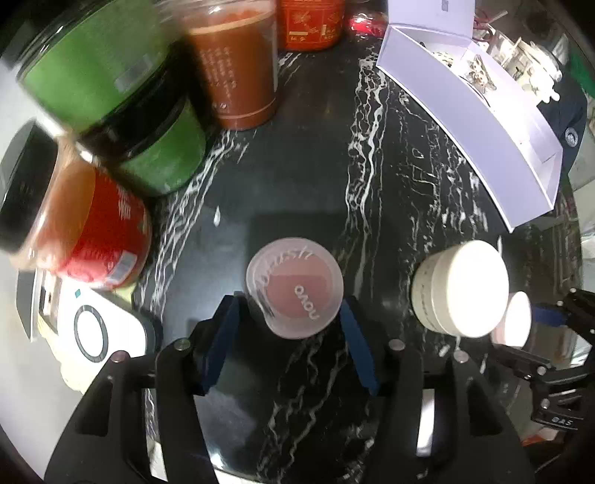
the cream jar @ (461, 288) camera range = 3 in
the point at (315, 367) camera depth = 5 in
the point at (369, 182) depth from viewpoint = 6 in
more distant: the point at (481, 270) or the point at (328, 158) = The point at (328, 158)
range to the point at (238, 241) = 6 in
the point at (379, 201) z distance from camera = 6 in
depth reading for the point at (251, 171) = 6 in
